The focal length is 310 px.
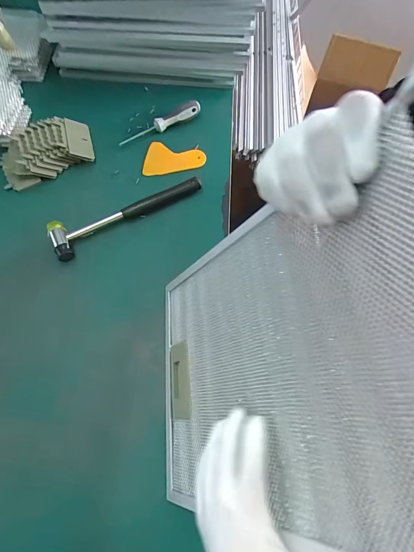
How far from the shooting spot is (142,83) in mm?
595

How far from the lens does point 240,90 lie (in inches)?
24.00

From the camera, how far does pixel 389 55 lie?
42.09 inches

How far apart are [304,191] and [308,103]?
118.9 centimetres

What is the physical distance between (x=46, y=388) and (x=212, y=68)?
584 millimetres

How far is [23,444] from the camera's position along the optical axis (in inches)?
15.34

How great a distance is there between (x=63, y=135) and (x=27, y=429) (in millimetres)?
441

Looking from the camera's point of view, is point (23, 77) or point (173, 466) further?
point (23, 77)

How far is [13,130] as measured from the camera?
1.712 feet

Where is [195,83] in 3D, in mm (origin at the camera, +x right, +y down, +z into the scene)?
(-21, -361, 588)

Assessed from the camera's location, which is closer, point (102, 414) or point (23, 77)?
point (102, 414)

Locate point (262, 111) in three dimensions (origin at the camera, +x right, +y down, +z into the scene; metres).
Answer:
(0.185, -0.543, 1.039)

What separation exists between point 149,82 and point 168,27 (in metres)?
0.104

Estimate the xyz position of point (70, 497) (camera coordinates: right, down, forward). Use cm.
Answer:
(-16.1, 26.2, 37.0)

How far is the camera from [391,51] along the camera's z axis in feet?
3.473

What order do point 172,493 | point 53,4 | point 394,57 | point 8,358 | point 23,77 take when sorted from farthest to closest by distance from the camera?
point 394,57
point 23,77
point 53,4
point 8,358
point 172,493

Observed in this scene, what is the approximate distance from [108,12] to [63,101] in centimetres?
17.7

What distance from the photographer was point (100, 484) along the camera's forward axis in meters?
0.384

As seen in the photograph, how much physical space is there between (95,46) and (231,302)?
0.501 metres

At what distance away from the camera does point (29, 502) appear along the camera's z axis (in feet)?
1.180

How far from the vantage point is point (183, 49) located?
52.9cm

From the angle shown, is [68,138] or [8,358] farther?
[68,138]

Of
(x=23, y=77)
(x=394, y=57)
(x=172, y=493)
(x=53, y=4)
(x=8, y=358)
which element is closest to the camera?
(x=172, y=493)
